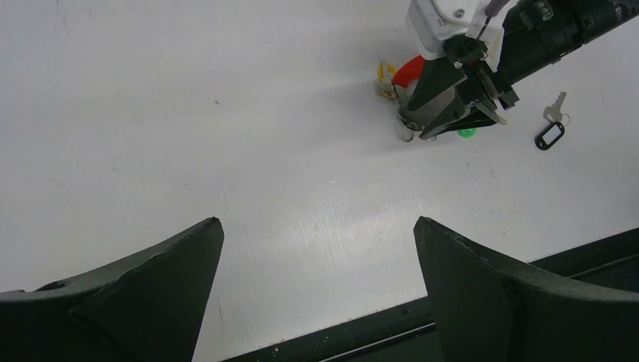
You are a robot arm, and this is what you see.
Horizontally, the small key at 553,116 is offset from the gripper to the right.
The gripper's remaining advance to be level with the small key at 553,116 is 26.9 cm.
